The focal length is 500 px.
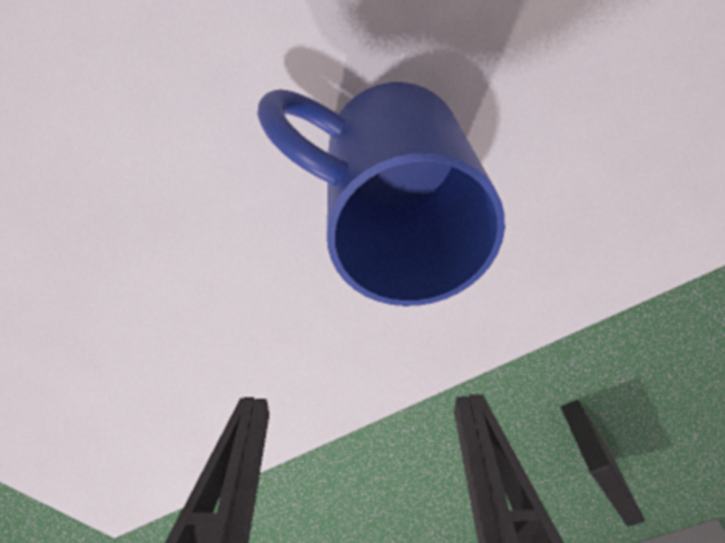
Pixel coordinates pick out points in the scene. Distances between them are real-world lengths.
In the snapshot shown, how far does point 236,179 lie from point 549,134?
0.161 meters

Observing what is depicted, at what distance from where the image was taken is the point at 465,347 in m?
0.341

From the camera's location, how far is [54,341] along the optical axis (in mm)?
321

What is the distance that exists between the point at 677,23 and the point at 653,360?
1.595 metres

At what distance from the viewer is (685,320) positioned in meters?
1.478

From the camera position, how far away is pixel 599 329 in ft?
4.869

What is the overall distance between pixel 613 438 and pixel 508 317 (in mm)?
1778

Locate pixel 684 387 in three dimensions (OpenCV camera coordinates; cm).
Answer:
(105.5, 38.2, 165.9)

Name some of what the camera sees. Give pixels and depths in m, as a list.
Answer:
- mug (400, 209): 0.267 m

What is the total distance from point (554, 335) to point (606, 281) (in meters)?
0.050

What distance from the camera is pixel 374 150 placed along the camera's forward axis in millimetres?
180

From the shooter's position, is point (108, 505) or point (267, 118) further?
point (108, 505)

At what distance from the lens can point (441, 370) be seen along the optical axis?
0.354 m

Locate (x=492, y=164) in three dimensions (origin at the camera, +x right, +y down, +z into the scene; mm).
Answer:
(68, -56, 263)

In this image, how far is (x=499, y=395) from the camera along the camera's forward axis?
1639 millimetres

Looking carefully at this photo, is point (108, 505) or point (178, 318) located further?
point (108, 505)

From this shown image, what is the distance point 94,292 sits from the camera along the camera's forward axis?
300mm
